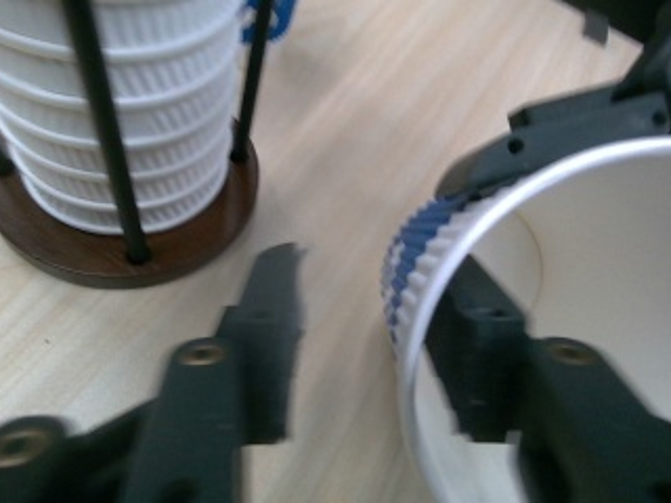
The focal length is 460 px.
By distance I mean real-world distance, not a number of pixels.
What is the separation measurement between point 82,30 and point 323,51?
208mm

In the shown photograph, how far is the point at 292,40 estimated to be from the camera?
27.2cm

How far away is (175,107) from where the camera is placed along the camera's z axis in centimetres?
12.8

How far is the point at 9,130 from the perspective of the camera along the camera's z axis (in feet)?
0.45

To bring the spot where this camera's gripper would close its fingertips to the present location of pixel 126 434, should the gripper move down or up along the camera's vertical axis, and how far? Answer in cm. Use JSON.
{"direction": "down", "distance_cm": 1.9}

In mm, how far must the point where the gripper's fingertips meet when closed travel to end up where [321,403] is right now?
70

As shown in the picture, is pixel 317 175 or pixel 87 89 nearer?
pixel 87 89

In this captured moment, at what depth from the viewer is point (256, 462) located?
148mm

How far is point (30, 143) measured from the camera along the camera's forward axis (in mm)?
131

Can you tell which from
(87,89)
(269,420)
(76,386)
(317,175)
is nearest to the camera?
(269,420)

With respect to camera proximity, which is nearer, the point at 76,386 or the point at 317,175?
the point at 76,386

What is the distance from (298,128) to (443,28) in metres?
0.16

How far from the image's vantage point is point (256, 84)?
0.553ft

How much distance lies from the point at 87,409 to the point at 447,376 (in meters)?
0.12

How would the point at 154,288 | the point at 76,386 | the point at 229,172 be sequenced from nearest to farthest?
the point at 76,386
the point at 154,288
the point at 229,172

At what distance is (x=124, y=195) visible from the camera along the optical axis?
5.11 inches

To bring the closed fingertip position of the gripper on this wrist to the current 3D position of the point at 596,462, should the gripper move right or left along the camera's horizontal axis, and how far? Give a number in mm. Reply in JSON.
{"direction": "right", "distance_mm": 24}

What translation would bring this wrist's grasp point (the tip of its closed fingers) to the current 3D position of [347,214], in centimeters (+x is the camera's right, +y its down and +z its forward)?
(0.0, -2.5, 9.9)

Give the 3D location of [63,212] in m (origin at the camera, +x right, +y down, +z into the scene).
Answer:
(-0.097, -0.014, 0.158)

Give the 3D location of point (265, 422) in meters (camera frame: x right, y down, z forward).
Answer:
(-0.012, 0.028, 0.074)

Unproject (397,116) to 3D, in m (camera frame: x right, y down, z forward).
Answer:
(0.035, -0.077, 0.260)

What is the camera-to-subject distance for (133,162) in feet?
0.45

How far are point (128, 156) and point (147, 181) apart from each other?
1.4 cm

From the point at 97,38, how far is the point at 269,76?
0.557 feet

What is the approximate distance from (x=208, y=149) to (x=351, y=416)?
107 millimetres

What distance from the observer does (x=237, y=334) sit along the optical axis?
0.249 feet

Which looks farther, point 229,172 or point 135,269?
point 229,172
